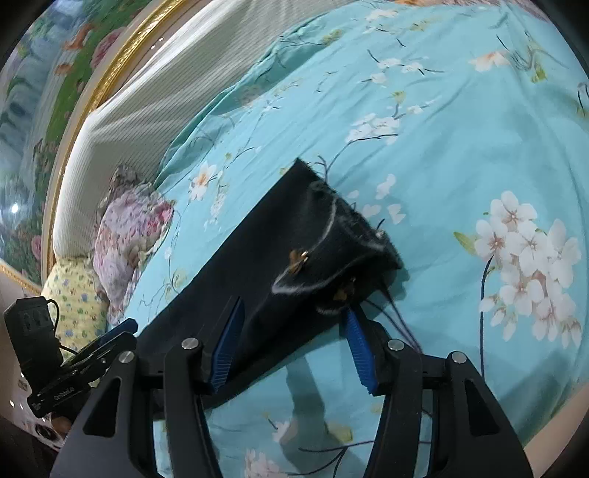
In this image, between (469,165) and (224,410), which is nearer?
(469,165)

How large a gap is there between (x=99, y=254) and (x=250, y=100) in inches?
25.01

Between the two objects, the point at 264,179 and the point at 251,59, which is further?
the point at 251,59

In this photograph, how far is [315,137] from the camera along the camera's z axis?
0.217 m

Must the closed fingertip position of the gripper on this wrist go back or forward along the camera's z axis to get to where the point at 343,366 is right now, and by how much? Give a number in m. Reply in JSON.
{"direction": "back", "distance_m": 0.026}

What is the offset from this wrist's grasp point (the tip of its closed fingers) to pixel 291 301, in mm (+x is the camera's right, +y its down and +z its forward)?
(-2, -9, -26)

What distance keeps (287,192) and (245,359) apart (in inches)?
4.47

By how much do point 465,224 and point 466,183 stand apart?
26 millimetres

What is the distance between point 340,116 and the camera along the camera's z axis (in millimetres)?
204

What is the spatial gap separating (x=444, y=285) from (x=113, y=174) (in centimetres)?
72.3

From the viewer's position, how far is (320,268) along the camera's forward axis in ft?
0.319

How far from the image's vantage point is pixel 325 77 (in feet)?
0.862

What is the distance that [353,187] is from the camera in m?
0.152

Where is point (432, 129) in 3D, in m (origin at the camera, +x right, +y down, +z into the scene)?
(0.097, -0.078, 0.122)

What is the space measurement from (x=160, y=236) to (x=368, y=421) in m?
0.558

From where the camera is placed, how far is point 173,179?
1.711 feet

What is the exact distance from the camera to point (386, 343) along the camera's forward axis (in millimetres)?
76

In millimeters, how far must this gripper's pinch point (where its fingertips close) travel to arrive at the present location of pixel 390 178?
98

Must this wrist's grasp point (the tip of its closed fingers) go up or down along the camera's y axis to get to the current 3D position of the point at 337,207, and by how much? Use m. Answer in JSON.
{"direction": "up", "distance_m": 0.053}

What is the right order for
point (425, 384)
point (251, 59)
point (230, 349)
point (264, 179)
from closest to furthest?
1. point (425, 384)
2. point (230, 349)
3. point (264, 179)
4. point (251, 59)

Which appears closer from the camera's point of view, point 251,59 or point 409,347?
point 409,347

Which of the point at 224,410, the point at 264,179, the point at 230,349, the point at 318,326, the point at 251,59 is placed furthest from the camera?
the point at 251,59

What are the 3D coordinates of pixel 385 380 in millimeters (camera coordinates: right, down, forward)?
(30, 46, 61)

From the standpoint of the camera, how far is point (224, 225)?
0.286m

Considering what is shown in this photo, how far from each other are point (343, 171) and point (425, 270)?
101mm

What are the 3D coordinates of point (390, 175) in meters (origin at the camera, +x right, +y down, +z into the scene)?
(0.063, -0.043, 0.134)

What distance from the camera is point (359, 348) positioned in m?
0.083
